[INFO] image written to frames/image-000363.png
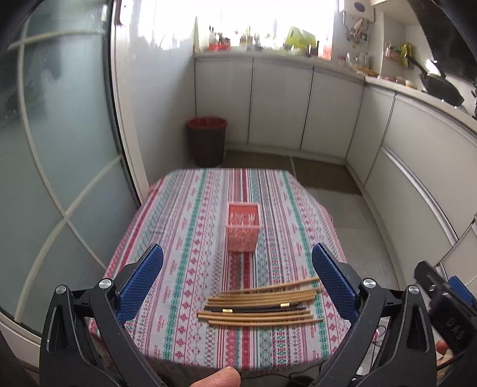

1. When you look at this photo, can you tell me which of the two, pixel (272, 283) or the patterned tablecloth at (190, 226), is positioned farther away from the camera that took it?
The patterned tablecloth at (190, 226)
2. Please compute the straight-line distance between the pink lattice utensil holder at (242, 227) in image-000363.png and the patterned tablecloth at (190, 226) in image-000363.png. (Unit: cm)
18.8cm
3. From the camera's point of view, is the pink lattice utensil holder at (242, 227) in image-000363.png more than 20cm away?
Yes
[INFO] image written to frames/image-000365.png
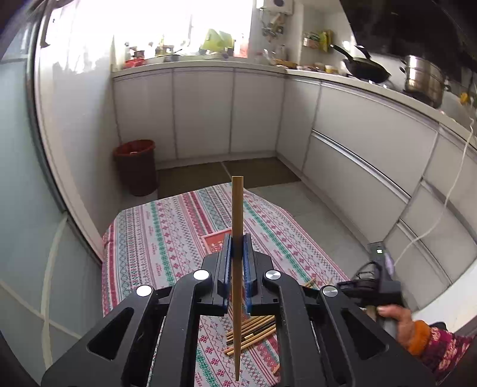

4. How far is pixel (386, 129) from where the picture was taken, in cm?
55.4cm
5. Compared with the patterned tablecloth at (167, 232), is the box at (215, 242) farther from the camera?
No
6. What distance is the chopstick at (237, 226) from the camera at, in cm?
11.0cm
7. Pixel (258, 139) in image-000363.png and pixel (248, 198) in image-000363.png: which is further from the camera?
Pixel (258, 139) in image-000363.png
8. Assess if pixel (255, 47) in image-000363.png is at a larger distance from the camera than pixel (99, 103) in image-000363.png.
Yes
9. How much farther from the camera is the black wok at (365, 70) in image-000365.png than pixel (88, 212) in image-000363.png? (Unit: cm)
35.4cm
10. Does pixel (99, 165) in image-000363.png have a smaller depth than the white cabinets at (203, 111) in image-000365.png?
Yes
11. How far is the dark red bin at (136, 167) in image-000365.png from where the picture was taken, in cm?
91.8cm
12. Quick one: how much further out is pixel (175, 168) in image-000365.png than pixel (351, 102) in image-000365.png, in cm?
58.6cm
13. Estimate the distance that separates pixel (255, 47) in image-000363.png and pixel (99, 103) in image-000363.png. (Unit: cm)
137.0cm
